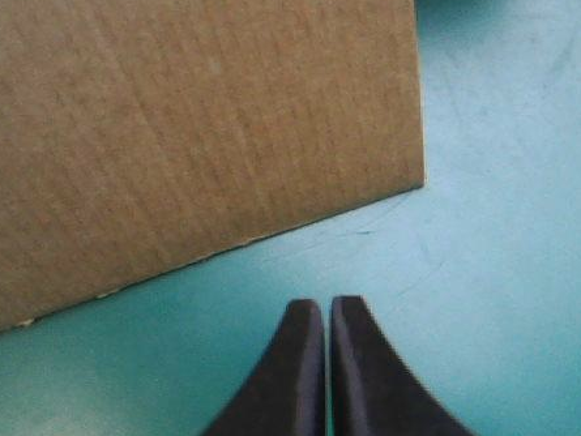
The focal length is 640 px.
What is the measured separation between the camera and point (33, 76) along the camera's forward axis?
13.6 centimetres

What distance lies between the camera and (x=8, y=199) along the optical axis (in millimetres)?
162

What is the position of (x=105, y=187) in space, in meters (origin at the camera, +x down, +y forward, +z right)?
(-0.008, 0.169, -0.048)

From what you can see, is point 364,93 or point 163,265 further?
point 163,265

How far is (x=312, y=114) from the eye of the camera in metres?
0.169

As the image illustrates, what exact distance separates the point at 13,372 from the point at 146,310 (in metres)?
0.044

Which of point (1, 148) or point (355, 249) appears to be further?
point (355, 249)

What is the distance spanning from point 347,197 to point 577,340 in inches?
3.32

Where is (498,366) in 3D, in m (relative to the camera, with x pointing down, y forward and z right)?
(0.046, 0.202, 0.065)

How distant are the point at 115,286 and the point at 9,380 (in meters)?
0.042

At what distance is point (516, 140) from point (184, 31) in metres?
0.125

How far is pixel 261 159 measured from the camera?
0.585 feet

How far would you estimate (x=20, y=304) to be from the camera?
0.201 m

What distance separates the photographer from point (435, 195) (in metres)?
0.211

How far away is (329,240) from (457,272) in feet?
0.139

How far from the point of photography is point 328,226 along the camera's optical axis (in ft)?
0.694

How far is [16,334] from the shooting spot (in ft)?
0.691

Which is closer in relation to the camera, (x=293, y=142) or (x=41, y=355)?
(x=293, y=142)

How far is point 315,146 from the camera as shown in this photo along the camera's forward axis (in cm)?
18.1

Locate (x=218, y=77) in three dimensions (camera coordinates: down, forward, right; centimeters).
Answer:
(-3.3, 15.0, -1.7)

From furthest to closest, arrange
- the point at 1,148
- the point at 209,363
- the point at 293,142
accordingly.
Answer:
the point at 209,363
the point at 293,142
the point at 1,148

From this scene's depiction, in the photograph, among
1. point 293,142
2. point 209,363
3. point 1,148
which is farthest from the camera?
point 209,363

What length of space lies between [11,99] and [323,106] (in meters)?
0.074
